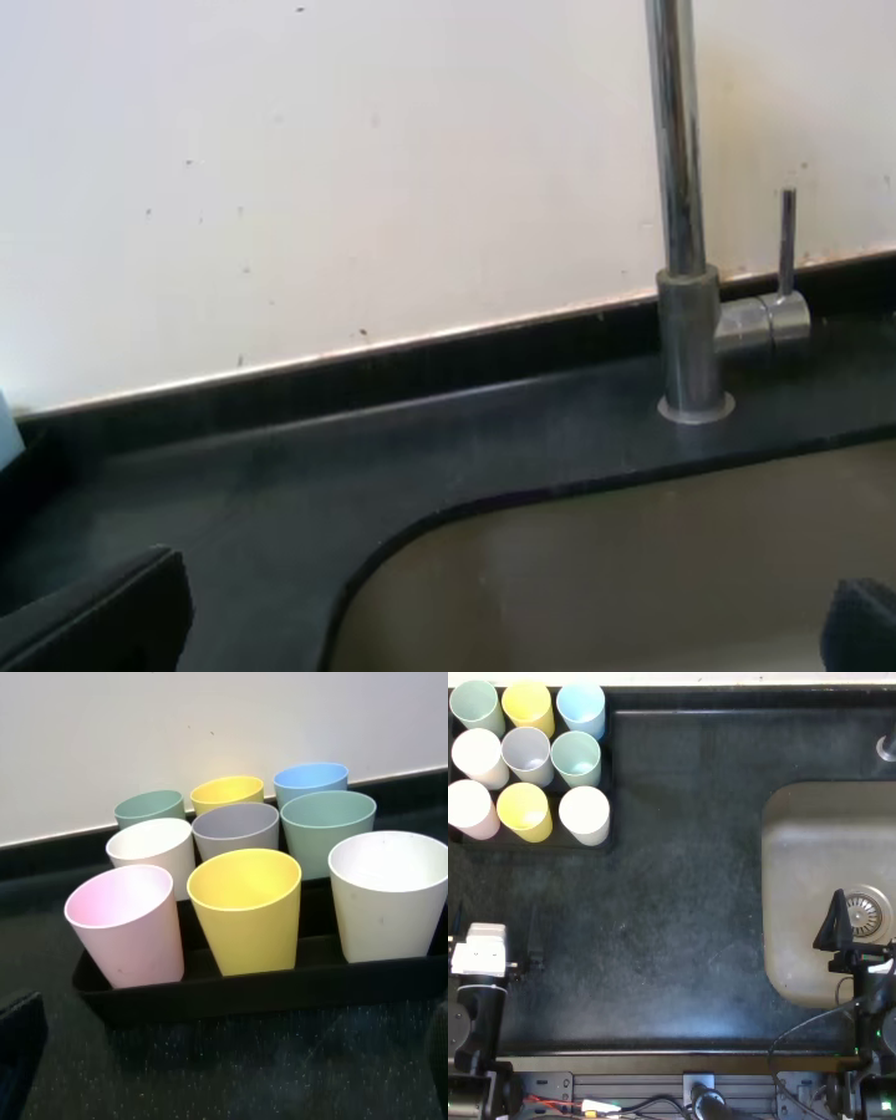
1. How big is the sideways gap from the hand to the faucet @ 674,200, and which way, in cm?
right 9.0
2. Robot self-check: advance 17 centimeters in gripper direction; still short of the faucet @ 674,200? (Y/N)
Y
